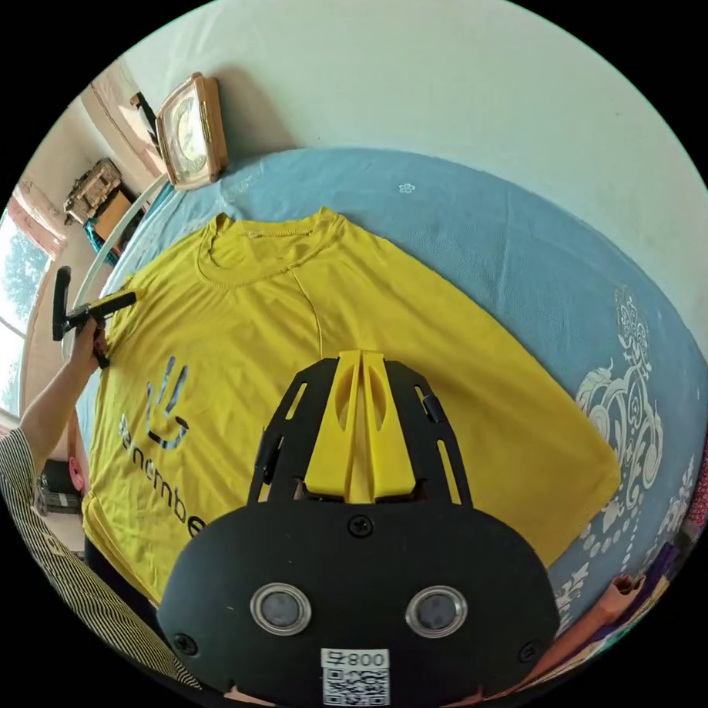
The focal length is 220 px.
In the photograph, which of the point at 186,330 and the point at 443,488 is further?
the point at 186,330

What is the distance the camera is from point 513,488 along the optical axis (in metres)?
0.152

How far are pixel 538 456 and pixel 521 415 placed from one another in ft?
0.164

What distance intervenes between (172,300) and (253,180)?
361mm

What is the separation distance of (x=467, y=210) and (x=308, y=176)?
325mm

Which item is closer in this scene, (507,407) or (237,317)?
(507,407)

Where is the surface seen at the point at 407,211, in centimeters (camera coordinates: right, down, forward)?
(7.7, -21.3, 27.6)

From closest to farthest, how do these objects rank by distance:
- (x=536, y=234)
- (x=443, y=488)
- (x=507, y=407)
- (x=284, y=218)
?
(x=443, y=488) → (x=507, y=407) → (x=536, y=234) → (x=284, y=218)

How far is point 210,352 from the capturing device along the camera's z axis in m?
0.263

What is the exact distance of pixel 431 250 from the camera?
0.249 m

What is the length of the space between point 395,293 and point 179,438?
35.2 centimetres

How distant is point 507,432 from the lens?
6.69 inches

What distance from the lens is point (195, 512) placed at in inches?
7.85

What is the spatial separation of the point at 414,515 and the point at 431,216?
34.2 cm

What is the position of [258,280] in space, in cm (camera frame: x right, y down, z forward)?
(-13.6, -10.4, 28.2)

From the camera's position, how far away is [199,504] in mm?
202

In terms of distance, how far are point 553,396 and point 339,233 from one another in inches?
13.19

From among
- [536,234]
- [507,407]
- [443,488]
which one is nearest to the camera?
[443,488]

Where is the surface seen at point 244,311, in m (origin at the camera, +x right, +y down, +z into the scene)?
(-0.148, -0.058, 0.268)

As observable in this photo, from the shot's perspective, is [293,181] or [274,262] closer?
[274,262]

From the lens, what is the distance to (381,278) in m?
0.243

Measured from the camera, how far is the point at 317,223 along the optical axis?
0.946ft

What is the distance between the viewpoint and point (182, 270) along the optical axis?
0.351 m
